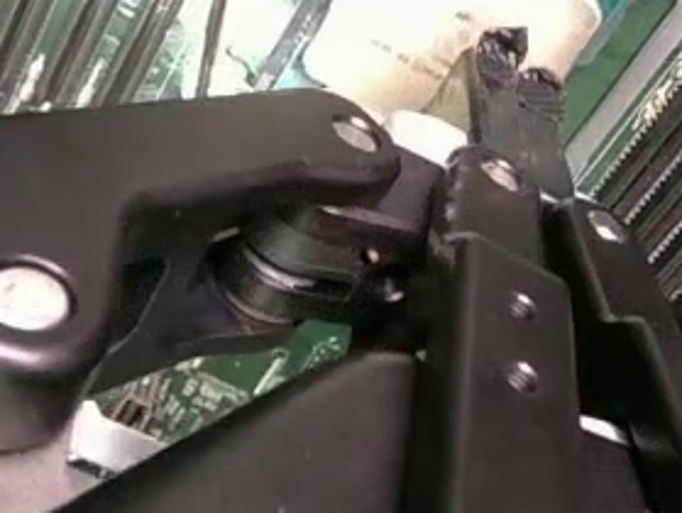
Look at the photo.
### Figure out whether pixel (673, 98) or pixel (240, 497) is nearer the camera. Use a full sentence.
Of pixel (240, 497) and pixel (673, 98), nearest the camera position is pixel (240, 497).

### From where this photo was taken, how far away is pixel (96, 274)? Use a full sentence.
Relative to the camera, pixel (96, 274) sits at a depth of 3.0 inches.

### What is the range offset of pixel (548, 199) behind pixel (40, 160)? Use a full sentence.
Depth-wise, pixel (548, 199) exceeds pixel (40, 160) by 2.0 inches.

